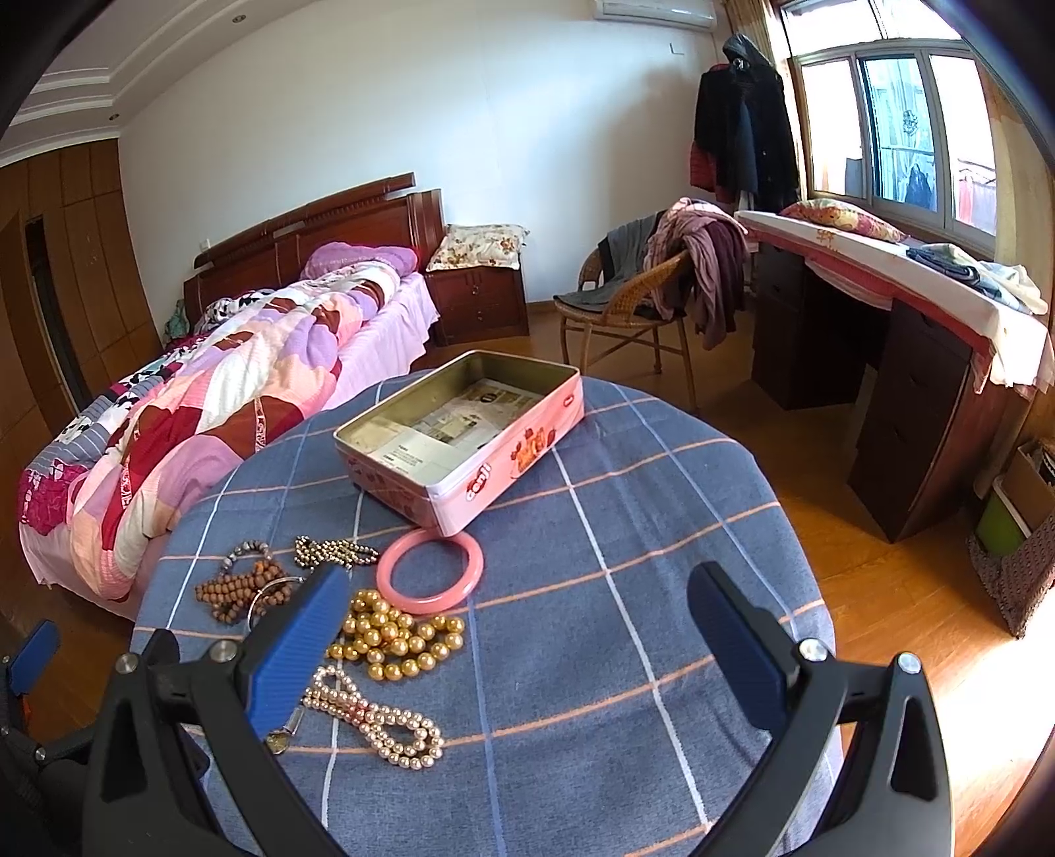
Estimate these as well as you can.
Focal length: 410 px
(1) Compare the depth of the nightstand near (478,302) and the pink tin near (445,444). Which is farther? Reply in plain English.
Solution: Measured from the camera, the farther of the nightstand near (478,302) and the pink tin near (445,444) is the nightstand.
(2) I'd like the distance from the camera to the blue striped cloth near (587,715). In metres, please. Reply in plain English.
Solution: From the viewpoint of this photo, the blue striped cloth near (587,715) is 0.173 metres away.
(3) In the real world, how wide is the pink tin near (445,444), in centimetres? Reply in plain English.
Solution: The pink tin near (445,444) is roughly 21.9 centimetres across.
